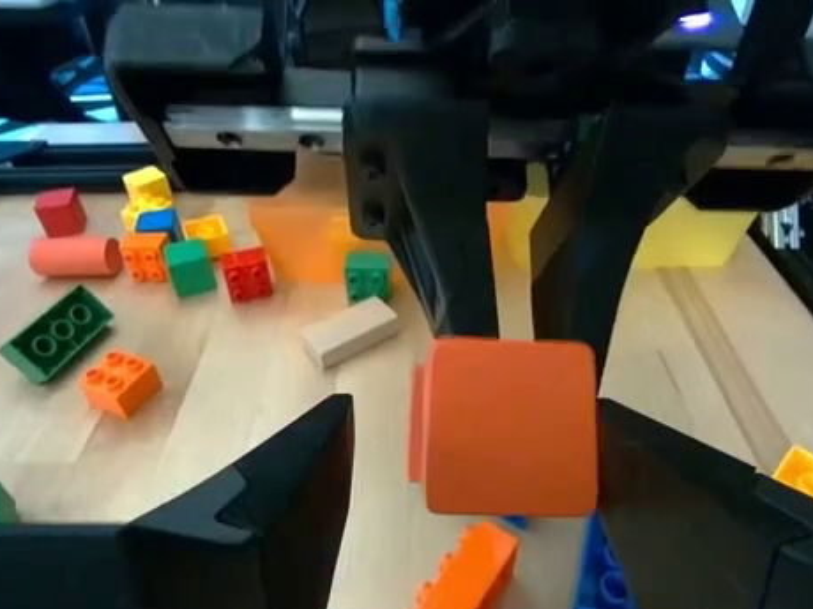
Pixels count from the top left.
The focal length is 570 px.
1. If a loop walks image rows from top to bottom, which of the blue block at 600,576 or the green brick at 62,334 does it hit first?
the green brick
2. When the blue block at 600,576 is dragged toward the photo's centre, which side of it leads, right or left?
left
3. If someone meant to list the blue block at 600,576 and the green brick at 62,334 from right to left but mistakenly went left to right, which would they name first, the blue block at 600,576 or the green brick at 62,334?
the green brick
